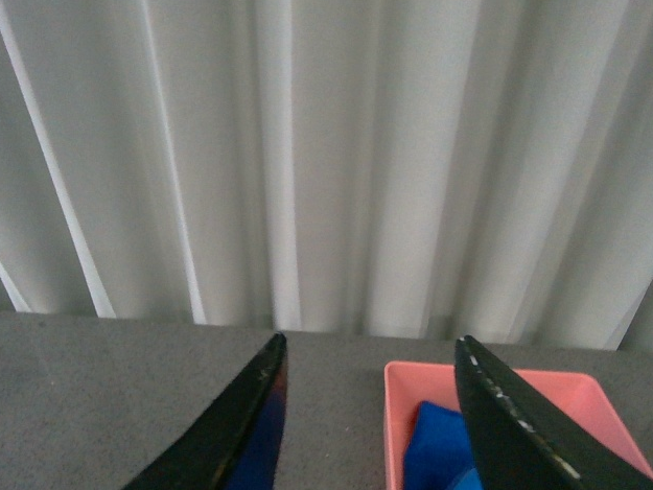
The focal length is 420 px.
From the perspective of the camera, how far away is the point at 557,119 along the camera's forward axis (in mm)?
478

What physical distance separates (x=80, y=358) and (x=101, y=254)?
161 millimetres

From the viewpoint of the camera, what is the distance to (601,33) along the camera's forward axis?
0.432 meters

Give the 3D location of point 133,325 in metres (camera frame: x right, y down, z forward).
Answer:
(-0.322, 0.134, 0.689)

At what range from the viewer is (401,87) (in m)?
0.492

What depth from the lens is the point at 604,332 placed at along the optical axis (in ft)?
2.064

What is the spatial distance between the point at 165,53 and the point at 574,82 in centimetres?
45.5

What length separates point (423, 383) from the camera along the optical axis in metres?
0.499

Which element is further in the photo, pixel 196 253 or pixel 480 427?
pixel 196 253

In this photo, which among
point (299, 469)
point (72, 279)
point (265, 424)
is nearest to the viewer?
point (265, 424)

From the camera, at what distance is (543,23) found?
46.0 cm

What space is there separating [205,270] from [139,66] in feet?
0.950

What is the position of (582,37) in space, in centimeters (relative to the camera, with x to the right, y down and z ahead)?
(27.4, -22.3, 44.3)

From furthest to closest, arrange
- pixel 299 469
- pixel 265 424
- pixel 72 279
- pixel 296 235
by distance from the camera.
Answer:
1. pixel 72 279
2. pixel 296 235
3. pixel 299 469
4. pixel 265 424

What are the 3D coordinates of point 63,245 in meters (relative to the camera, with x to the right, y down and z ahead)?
(-0.436, 0.000, 0.686)

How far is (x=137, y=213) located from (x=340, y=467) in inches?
18.04

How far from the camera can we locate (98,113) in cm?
54.0

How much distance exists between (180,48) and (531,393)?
51.0 cm

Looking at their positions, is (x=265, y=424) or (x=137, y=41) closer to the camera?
(x=265, y=424)

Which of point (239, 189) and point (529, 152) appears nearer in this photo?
point (529, 152)

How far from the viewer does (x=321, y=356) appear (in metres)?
0.635

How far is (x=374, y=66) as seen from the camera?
0.494m

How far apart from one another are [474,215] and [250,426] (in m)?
0.586
